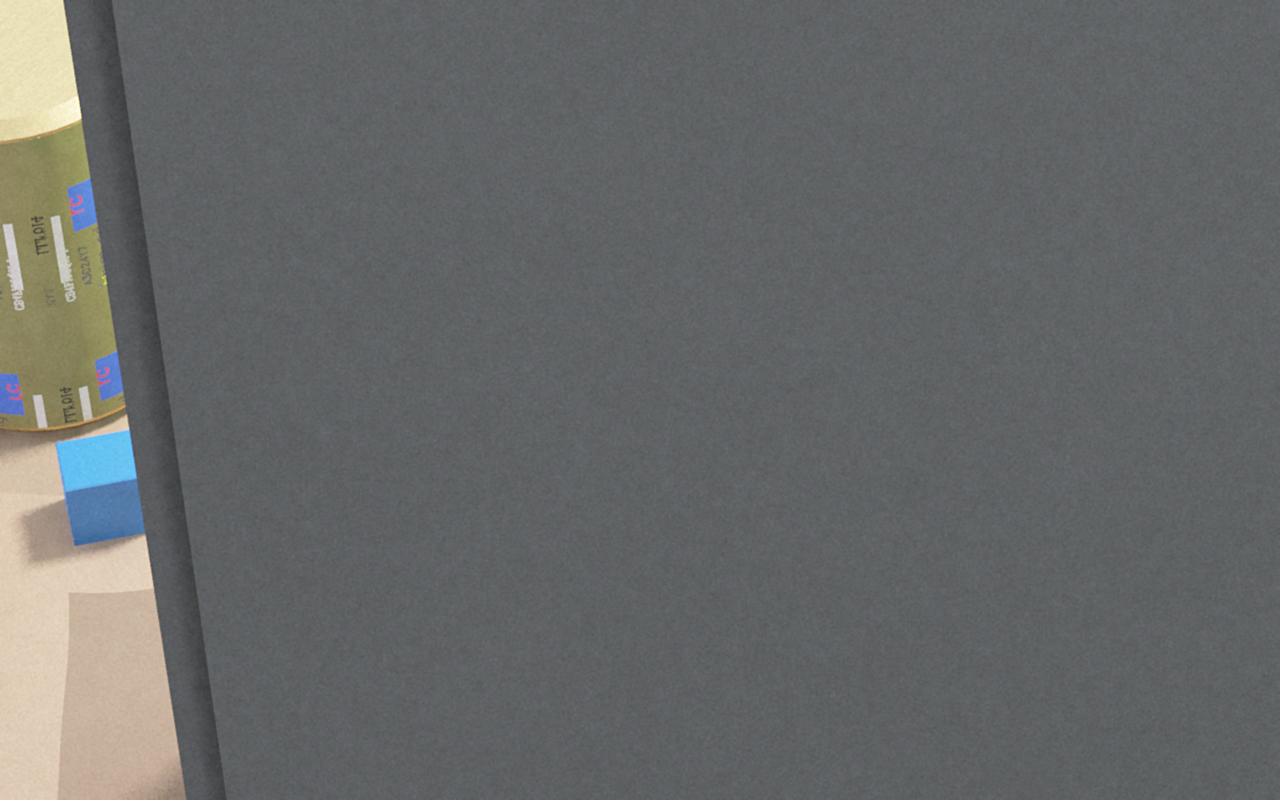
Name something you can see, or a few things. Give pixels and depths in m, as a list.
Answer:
- block (100, 487): 0.988 m

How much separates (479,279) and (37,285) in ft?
2.000

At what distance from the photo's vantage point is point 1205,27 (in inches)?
15.87

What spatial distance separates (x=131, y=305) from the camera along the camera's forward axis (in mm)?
404

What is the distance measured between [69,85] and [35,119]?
16 mm

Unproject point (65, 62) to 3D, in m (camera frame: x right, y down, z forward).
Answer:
(-0.156, -0.092, 0.985)

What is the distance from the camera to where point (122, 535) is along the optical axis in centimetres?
100.1

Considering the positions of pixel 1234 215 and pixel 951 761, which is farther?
pixel 951 761

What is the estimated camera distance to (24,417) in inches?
40.47

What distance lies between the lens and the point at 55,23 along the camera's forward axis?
999 millimetres

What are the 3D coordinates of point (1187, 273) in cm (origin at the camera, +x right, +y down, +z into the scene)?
(6.4, -1.5, 42.6)

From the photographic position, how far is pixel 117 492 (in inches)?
39.01

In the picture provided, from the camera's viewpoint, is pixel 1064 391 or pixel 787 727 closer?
pixel 1064 391

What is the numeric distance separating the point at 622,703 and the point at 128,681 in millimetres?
523

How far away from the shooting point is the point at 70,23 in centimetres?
37.9

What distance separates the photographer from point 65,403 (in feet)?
3.367

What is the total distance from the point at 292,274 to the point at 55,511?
0.624 metres
